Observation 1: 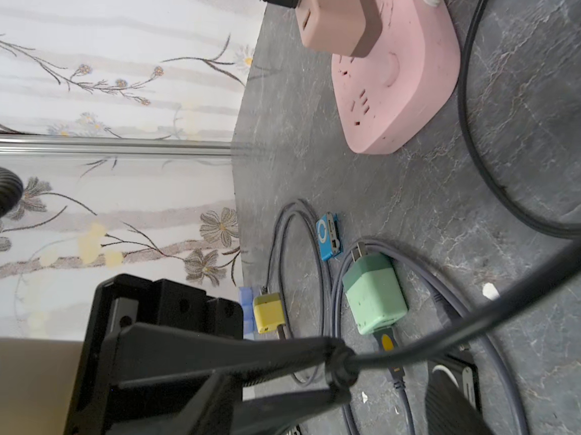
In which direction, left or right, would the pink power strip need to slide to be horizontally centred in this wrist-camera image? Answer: Left.
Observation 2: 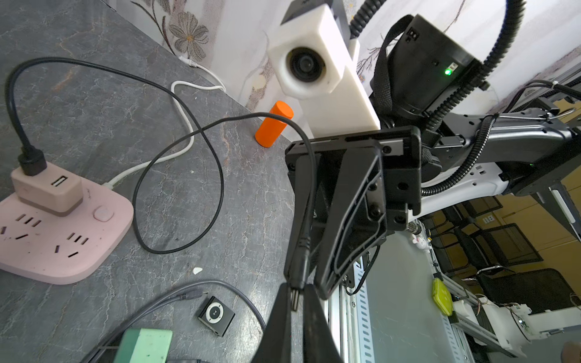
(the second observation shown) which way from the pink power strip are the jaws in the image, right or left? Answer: Right.
